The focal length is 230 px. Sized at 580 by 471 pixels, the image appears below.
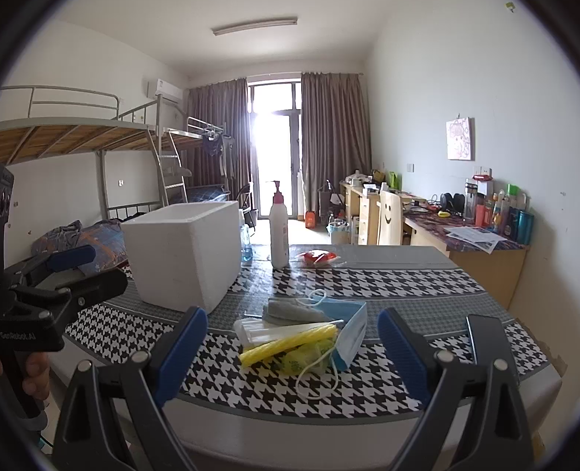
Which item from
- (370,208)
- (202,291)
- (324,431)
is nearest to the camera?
(324,431)

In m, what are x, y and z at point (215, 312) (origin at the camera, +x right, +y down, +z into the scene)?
(-0.126, 0.128, 0.351)

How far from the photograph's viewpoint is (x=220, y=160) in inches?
134.87

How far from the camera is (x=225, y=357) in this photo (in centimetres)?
25.3

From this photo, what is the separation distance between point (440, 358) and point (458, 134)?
5.573ft

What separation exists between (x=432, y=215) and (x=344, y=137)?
2927mm

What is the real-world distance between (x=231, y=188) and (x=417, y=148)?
119.60 inches

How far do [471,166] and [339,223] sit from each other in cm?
181.7

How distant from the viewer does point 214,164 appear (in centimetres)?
381.6

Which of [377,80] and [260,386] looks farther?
[377,80]

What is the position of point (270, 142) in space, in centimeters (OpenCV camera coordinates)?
(-34.5, -167.2, 383.2)

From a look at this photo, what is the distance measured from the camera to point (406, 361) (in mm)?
71

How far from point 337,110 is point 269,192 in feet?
6.318

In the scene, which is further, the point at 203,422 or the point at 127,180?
the point at 127,180

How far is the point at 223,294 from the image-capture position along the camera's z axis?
39.3 cm

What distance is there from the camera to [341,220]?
2872mm

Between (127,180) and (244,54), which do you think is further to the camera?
(244,54)

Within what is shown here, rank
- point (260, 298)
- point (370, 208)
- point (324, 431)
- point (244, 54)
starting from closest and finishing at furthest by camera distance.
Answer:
point (324, 431)
point (260, 298)
point (370, 208)
point (244, 54)

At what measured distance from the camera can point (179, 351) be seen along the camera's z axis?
7.4cm

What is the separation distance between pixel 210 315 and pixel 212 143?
3036mm

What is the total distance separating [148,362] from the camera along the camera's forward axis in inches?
2.42

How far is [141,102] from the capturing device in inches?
94.72

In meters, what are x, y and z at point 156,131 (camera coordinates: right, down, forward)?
(-1.259, -0.998, 1.708)
